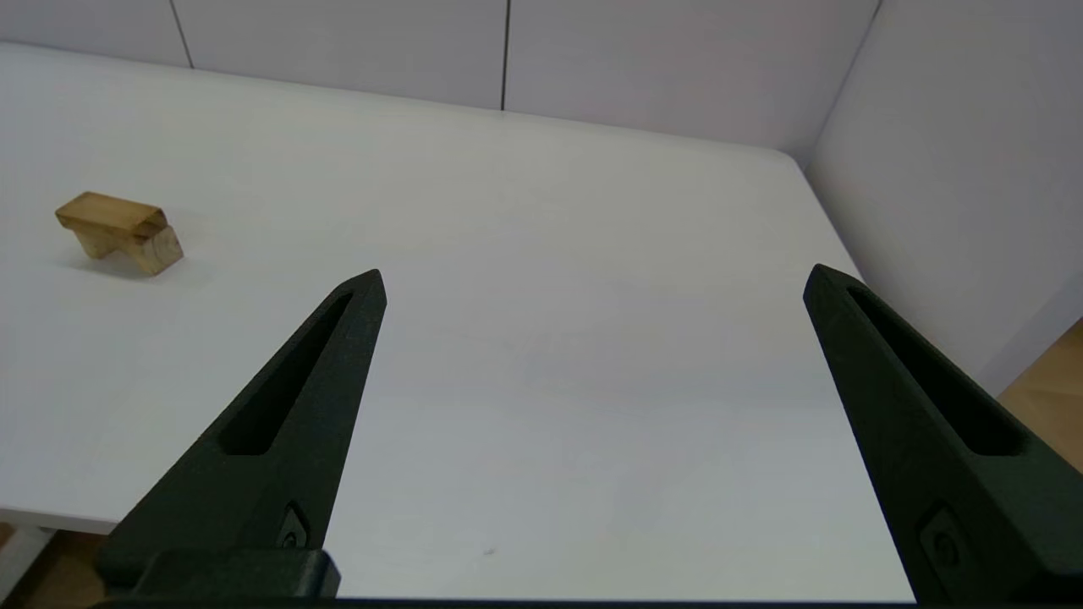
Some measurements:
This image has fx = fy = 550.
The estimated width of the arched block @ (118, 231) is 1.5 in.
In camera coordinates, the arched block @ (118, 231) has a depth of 14.4 in.
